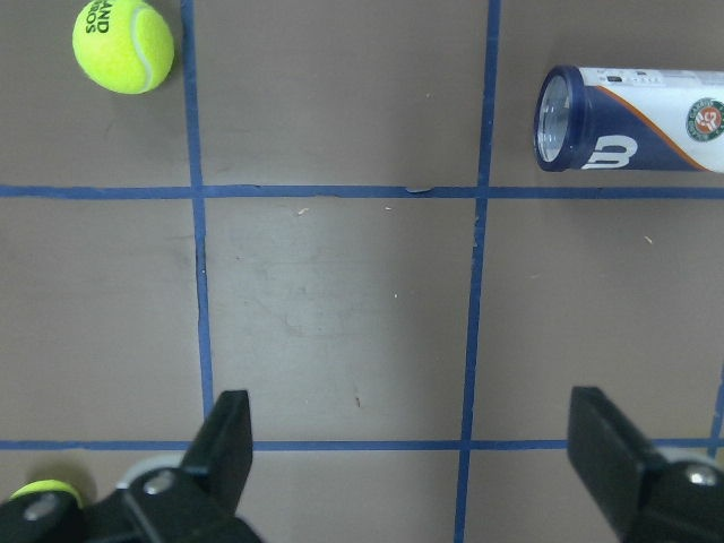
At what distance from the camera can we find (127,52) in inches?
14.28

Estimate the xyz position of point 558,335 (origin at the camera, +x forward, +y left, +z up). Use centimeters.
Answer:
(48.0, -17.0, -6.0)

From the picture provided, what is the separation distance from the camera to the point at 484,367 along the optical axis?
48.5cm

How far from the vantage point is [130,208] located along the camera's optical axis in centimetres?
44.4

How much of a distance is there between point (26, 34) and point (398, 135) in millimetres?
302

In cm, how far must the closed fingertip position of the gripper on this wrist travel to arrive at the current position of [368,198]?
30.5

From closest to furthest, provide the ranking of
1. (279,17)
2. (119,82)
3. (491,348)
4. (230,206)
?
1. (119,82)
2. (279,17)
3. (230,206)
4. (491,348)

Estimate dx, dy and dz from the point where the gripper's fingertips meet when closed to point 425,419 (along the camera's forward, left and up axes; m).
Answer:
(0.337, -0.040, -0.101)

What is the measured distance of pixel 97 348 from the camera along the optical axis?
47.2 centimetres

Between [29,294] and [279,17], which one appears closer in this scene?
[279,17]

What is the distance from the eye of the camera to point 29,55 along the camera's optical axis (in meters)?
0.415

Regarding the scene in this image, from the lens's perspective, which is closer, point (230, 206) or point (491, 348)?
point (230, 206)

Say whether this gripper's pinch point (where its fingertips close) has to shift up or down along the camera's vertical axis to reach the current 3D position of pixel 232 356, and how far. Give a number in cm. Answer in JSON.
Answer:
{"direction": "down", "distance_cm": 4.0}

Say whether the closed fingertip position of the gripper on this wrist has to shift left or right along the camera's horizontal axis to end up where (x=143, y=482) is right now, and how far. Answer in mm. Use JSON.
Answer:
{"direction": "left", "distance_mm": 54}

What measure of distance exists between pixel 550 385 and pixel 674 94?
265 mm

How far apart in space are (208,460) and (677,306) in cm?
47.9

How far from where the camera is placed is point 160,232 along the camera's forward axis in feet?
1.475

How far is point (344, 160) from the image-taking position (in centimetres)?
43.9

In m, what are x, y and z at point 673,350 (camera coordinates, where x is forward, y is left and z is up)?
(0.486, -0.278, -0.074)

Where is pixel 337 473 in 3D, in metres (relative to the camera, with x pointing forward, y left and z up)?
(0.507, 0.032, -0.196)

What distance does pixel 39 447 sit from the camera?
0.493 m

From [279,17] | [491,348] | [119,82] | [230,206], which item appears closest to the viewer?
[119,82]

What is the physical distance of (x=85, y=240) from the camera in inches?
17.69

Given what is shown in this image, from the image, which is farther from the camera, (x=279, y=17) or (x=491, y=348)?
(x=491, y=348)

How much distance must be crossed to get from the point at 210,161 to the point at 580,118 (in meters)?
0.286

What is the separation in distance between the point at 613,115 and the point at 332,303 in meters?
0.264

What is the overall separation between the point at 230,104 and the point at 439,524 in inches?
17.19
